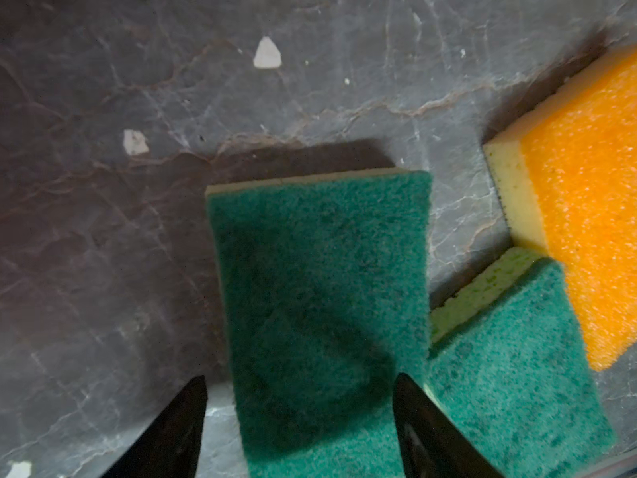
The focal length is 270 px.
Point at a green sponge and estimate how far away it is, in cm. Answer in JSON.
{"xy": [319, 241], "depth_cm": 8.3}
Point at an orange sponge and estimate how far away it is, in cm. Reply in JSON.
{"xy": [587, 161], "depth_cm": 9.8}
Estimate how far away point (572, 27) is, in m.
0.108
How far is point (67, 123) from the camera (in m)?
0.077
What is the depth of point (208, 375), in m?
0.104
